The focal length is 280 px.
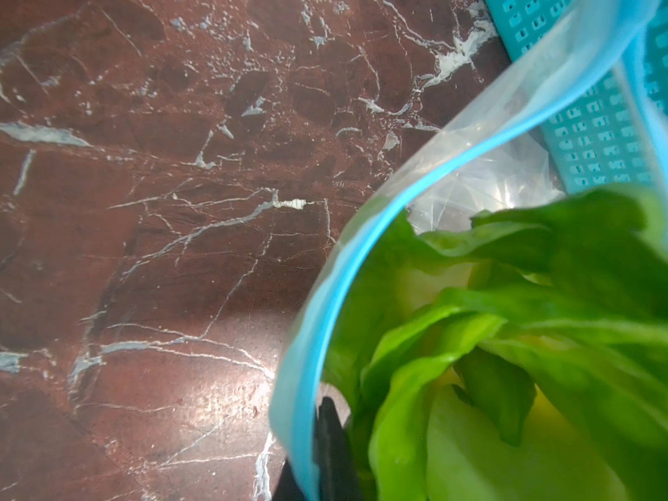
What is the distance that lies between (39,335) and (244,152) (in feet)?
0.445

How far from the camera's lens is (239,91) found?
0.161 m

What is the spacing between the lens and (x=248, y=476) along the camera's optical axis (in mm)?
167

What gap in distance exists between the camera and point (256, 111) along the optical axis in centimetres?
16.5

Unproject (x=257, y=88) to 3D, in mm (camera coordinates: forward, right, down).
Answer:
(165, -46, -91)

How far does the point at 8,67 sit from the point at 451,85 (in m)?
0.262

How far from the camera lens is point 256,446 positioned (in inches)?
6.63

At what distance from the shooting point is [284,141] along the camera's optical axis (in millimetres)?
171

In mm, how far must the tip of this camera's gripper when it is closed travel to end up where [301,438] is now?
23

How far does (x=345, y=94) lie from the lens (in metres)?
0.185

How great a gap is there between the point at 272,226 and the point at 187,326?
0.072 metres

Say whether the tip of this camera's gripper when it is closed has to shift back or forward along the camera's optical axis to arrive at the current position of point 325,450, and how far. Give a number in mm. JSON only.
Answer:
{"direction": "back", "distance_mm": 24}

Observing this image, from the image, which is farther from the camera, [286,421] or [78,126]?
[78,126]

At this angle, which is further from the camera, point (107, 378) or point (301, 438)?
point (107, 378)

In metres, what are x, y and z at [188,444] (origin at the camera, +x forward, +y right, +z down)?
(0.155, -0.083, 0.103)

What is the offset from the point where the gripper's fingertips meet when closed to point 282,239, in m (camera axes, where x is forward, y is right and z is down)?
(0.077, -0.026, -0.056)

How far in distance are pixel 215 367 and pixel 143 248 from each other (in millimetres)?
74

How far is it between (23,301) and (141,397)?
7.2 centimetres

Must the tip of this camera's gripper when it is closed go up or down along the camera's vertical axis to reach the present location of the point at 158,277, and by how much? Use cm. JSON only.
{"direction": "up", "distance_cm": 3.6}

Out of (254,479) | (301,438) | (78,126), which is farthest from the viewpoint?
(254,479)

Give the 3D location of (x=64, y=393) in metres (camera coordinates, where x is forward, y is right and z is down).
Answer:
(0.133, -0.137, 0.068)

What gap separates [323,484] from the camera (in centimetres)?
6.4

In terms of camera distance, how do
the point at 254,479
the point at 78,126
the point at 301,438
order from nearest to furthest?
the point at 301,438 → the point at 78,126 → the point at 254,479

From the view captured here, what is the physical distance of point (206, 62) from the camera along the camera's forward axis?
154 millimetres

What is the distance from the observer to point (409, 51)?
0.664ft

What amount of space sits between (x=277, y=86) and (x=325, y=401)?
163mm
